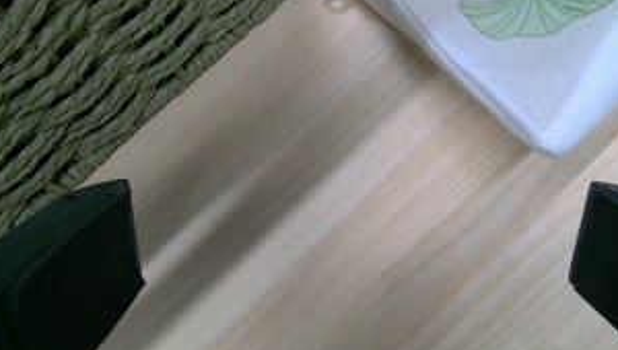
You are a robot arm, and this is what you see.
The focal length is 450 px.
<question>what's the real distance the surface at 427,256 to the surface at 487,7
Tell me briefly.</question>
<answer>Close to 84 mm.</answer>
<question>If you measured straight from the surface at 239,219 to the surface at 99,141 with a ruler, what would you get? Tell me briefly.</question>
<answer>Around 51 mm, point to point.</answer>
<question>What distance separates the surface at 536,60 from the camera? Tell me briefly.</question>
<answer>Looks like 141 mm.</answer>
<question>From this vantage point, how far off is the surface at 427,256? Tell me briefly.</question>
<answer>Maybe 137 mm.</answer>
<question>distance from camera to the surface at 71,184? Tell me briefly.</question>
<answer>150 mm from the camera.</answer>
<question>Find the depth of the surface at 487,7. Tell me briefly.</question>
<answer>Maybe 147 mm.</answer>
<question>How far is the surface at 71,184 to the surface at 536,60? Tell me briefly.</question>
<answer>156 mm or so.</answer>
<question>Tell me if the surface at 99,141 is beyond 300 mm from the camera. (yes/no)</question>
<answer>no</answer>
